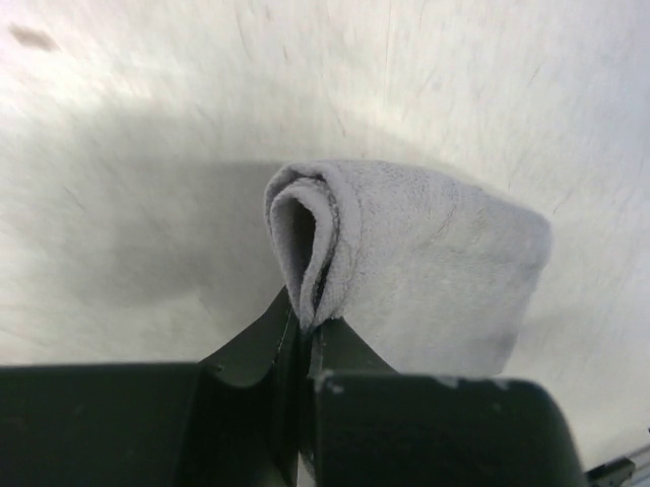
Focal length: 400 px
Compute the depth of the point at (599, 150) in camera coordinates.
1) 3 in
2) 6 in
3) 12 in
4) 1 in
3
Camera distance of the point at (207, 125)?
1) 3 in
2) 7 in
2
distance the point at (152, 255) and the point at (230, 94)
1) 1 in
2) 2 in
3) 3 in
3
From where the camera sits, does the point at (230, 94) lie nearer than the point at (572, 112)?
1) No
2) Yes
2
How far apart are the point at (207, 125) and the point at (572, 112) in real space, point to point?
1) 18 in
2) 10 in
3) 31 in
2
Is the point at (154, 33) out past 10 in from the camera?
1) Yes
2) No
2
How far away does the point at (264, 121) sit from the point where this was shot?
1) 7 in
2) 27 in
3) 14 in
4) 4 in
1
